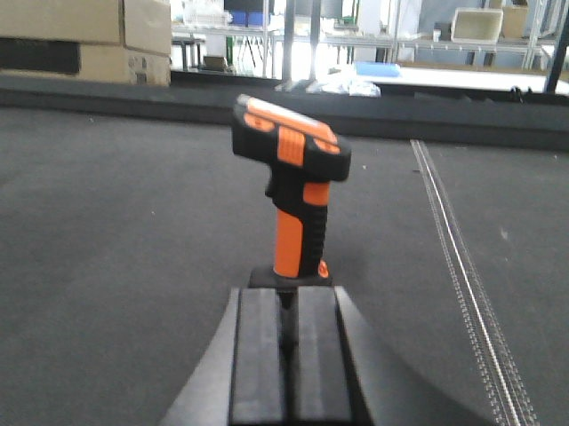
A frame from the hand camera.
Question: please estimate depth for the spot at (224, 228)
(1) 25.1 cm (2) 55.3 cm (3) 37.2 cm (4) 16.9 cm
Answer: 2

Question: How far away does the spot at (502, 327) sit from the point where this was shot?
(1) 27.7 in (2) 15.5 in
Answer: 2

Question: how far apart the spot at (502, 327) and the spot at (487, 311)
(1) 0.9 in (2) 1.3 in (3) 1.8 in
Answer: 1

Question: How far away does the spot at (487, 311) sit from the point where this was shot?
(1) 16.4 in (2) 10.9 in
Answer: 1

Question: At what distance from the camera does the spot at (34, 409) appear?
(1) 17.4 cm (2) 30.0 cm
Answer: 2

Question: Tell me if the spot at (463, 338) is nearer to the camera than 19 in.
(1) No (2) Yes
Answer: 2

